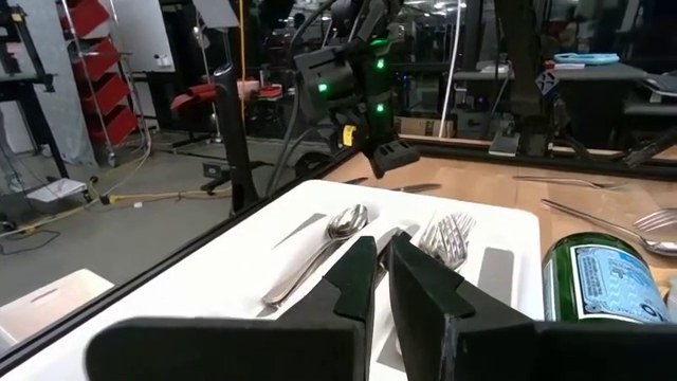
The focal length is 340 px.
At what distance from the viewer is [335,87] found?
0.426m

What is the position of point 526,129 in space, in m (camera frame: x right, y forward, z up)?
(0.362, 0.668, 0.126)

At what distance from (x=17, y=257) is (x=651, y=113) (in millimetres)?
3139

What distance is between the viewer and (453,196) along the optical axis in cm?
56.9

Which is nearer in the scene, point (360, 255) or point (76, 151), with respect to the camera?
point (360, 255)

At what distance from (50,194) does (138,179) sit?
0.719 metres

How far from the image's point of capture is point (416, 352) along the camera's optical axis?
7.3 centimetres

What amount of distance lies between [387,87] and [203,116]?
448.6cm

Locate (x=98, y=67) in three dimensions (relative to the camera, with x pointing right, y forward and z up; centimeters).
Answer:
(-257.5, 359.7, 134.4)

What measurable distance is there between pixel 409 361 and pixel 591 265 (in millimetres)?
247

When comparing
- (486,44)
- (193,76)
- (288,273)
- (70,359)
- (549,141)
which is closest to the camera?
(70,359)

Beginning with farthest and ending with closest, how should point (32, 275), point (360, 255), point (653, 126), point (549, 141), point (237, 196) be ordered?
point (237, 196), point (32, 275), point (653, 126), point (549, 141), point (360, 255)

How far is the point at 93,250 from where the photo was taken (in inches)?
84.90

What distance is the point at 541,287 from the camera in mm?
275

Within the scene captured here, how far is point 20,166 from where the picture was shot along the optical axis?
10.783 feet

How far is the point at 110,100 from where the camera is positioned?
145.78 inches

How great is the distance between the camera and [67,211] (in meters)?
2.766

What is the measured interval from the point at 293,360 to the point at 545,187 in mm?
652

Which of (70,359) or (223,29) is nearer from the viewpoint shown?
(70,359)

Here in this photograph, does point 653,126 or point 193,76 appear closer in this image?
point 653,126

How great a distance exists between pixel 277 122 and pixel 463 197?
3558 mm

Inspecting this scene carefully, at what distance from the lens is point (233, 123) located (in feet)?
7.613

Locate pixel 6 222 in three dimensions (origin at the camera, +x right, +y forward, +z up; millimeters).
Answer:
(-2511, 2547, -217)
